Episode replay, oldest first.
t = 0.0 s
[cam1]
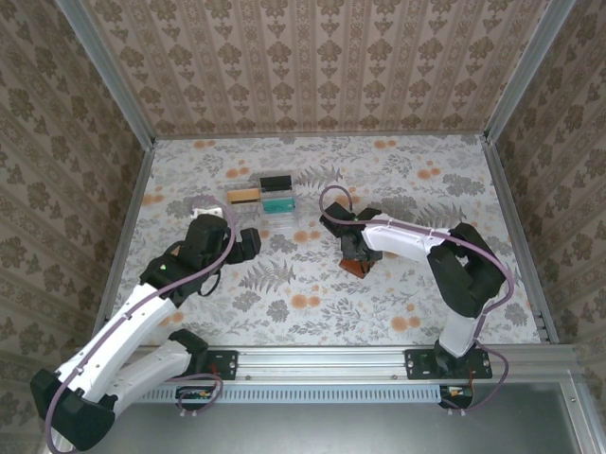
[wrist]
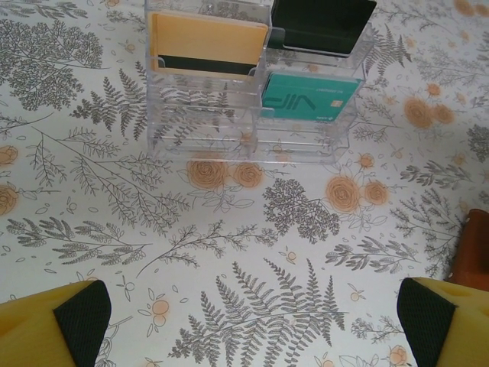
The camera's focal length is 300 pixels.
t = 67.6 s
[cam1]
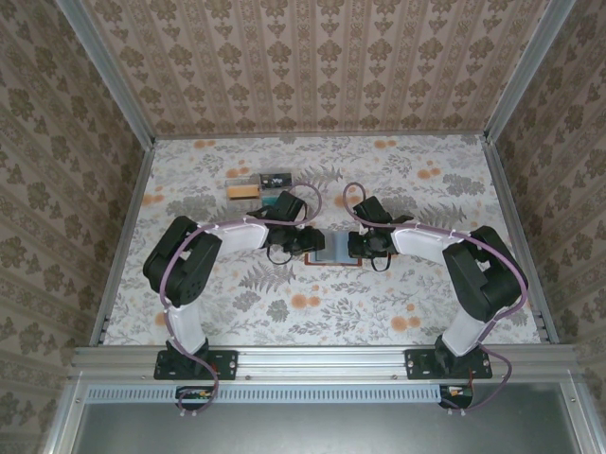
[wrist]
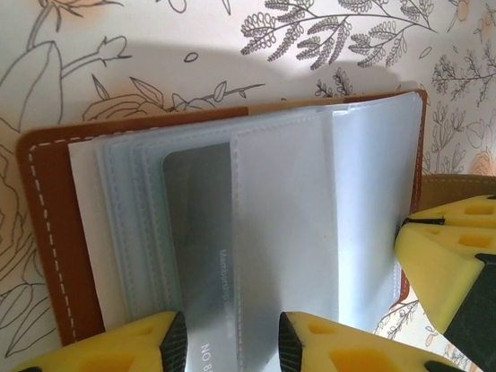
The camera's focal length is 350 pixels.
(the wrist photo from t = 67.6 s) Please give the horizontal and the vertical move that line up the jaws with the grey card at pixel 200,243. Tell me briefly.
Correction is 8 millimeters to the left and 23 millimeters up.
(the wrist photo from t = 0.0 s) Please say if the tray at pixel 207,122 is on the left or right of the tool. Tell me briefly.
Left.
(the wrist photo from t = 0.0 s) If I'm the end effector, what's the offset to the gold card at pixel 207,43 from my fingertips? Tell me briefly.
Roughly 35 millimeters to the left, 70 millimeters up and 199 millimeters forward.
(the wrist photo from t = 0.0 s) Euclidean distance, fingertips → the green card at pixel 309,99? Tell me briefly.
It measures 230 millimeters.
